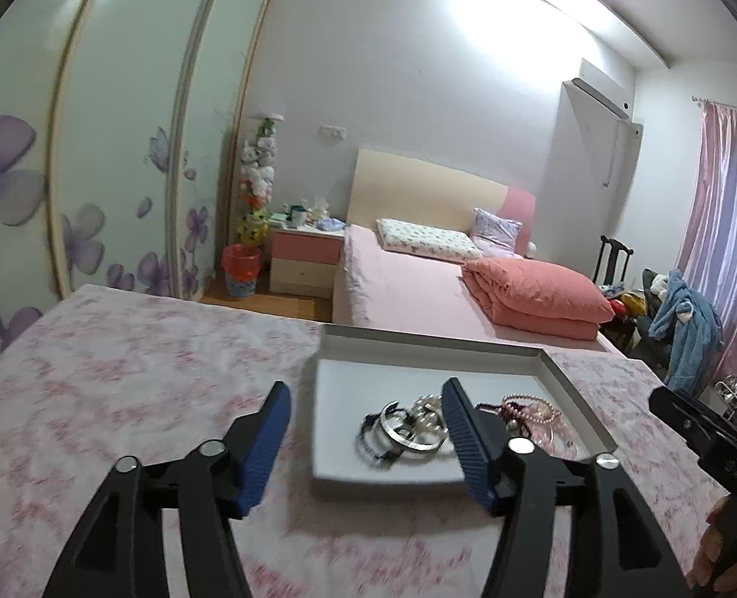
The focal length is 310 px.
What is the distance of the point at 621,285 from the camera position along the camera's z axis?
197.8cm

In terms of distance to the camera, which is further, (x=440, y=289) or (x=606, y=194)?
(x=606, y=194)

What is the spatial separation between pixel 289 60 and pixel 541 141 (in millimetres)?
2035

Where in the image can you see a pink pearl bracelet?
(529, 406)

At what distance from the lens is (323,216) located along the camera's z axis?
2059mm

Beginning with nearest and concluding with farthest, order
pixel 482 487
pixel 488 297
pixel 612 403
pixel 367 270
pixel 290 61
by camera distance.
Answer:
pixel 482 487 → pixel 612 403 → pixel 488 297 → pixel 367 270 → pixel 290 61

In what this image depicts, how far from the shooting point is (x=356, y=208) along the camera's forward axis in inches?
82.96

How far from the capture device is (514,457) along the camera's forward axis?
0.219 ft

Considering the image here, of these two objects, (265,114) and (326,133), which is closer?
(265,114)

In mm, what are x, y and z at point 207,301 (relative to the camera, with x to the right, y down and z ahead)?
(-1002, 11, 1770)

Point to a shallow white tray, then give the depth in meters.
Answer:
(575, 398), 0.324 meters

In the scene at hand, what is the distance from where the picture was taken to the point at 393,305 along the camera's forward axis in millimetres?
1238

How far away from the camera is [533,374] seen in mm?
400

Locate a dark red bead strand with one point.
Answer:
(499,412)

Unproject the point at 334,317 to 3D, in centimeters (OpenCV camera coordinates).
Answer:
(-17.1, 9.2, 158.5)

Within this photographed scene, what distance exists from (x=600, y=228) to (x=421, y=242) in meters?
2.116

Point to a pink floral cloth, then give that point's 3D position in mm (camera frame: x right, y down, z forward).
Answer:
[130,383], at (-242, 83, 240)

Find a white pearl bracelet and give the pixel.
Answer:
[430,408]

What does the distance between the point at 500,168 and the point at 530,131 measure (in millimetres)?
450

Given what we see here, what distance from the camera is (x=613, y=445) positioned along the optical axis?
0.781ft

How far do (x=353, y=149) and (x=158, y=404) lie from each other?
2105 mm

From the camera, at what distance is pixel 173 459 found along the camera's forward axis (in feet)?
0.619
